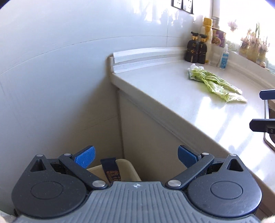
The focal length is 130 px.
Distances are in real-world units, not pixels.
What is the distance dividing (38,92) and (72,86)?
10.3 centimetres

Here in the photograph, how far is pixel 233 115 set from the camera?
0.687ft

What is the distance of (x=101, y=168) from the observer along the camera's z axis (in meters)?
0.40

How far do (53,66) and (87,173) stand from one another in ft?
1.01

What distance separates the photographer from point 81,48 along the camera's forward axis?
27.1 centimetres

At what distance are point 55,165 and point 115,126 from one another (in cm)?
43.2

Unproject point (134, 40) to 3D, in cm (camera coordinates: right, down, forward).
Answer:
(-1.7, -23.2, 35.6)

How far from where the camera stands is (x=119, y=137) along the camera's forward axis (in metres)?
0.55

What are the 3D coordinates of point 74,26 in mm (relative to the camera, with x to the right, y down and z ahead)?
(-165, -218, 224)

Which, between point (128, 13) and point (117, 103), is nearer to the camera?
point (128, 13)

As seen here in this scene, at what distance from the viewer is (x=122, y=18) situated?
287 millimetres

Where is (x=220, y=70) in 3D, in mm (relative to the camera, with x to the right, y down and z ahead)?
(386, -197, 479)

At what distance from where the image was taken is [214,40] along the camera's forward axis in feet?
1.67

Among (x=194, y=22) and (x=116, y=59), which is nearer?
(x=116, y=59)

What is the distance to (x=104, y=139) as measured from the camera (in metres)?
0.50

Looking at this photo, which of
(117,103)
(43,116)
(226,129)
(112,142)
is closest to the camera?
(226,129)

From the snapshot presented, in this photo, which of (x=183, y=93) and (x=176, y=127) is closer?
(x=176, y=127)

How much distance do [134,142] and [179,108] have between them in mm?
288

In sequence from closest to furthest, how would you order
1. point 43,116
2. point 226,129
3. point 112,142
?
point 226,129 < point 43,116 < point 112,142

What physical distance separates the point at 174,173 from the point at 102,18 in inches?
18.72

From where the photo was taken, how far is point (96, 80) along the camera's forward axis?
350 millimetres

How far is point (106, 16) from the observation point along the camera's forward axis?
259mm

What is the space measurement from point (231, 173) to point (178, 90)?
0.25m
